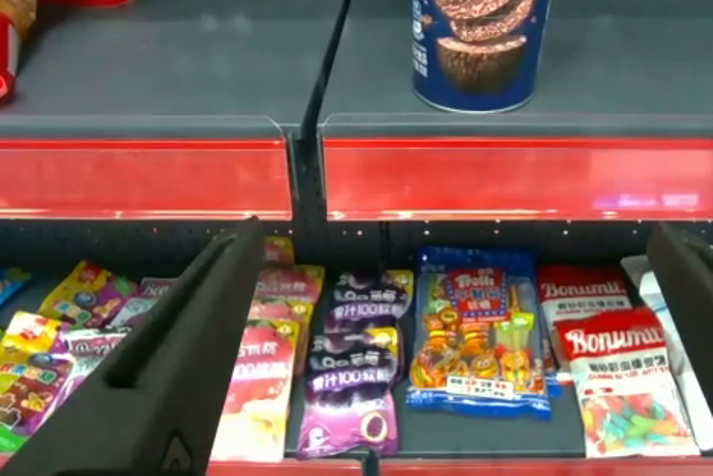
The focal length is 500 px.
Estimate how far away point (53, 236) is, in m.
0.699
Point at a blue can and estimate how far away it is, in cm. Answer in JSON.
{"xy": [478, 14], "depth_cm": 24.3}
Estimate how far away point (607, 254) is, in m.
0.703
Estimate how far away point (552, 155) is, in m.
0.277
